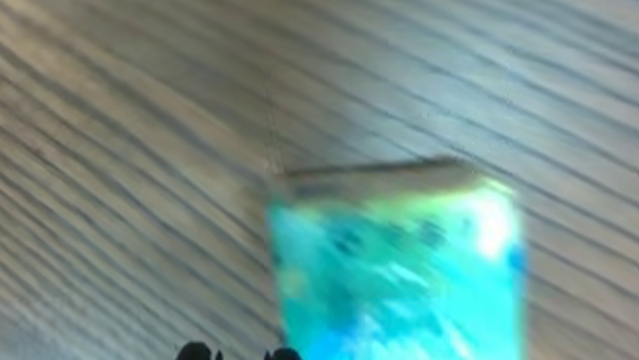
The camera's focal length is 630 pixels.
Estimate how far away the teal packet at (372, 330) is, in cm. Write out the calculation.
True size ≈ 5.0 cm
Edges: (284, 330), (523, 330)
Size in the image = 523 − 284 = 239 px
Depth = focal length × true size ÷ size in the image = 630 × 5.0 ÷ 239 = 13.2 cm
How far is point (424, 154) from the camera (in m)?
0.155
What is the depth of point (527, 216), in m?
0.154
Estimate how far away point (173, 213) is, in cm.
16.0
